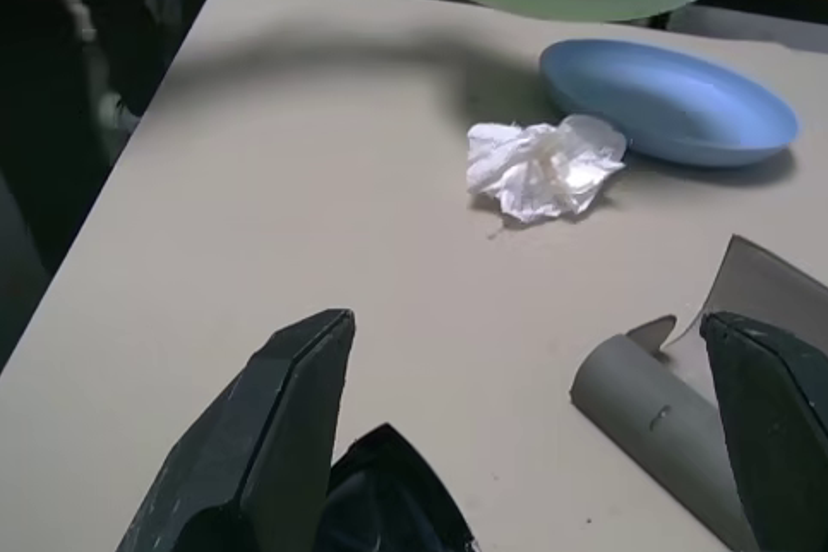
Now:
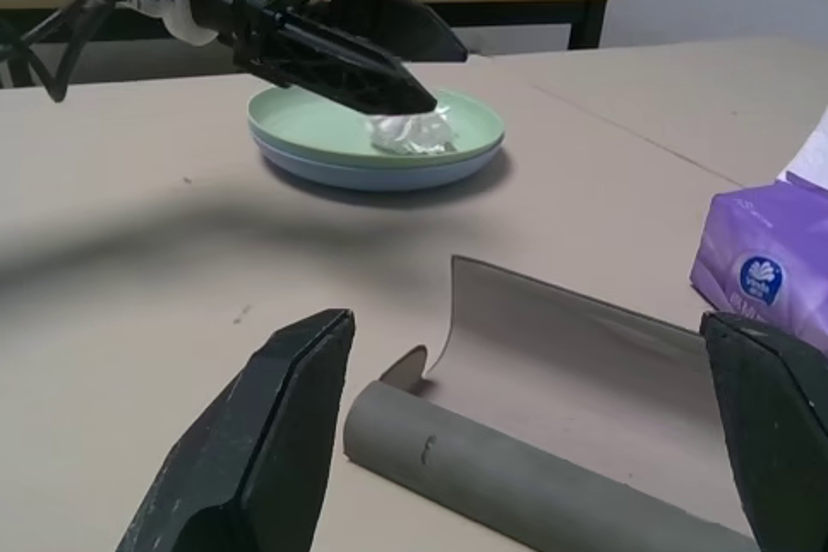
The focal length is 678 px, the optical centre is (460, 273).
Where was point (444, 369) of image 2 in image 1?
[686, 344]
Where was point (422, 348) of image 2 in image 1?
[672, 318]
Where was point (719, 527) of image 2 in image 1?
out of view
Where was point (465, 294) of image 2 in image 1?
[731, 279]
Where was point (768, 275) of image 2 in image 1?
out of view
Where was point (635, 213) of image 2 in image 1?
out of view
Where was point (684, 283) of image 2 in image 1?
out of view
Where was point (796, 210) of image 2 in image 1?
out of view
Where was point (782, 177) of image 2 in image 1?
out of view
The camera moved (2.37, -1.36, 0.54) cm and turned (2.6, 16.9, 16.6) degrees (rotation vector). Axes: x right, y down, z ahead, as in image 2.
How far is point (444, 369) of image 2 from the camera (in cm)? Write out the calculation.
Same point in image 1: (686, 344)
Lens distortion: small
With the camera's turn undone = (686, 344) rotated by (-2.6, -16.9, -16.6) degrees = (496, 334)
Disparity in x = 496 - 444 = 52 px
Pixels from centre = 496 - 460 = 36 px
Depth = (focal length × move right - pixels from centre × move ahead) / disparity = (678 × 2.37 - 36 × 0.54) / 52 = (1606.86 - 19.44) / 52 = 1587.42 / 52 = 30.5 cm
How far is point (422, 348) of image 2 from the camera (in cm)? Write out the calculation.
Same point in image 1: (672, 318)
Lens distortion: small
With the camera's turn undone = (672, 318) rotated by (-2.6, -16.9, -16.6) degrees = (476, 314)
Disparity in x = 476 - 422 = 54 px
Pixels from centre = 476 - 460 = 16 px
Depth = (focal length × move right - pixels from centre × move ahead) / disparity = (678 × 2.37 - 16 × 0.54) / 54 = (1606.86 - 8.64) / 54 = 1598.22 / 54 = 29.6 cm
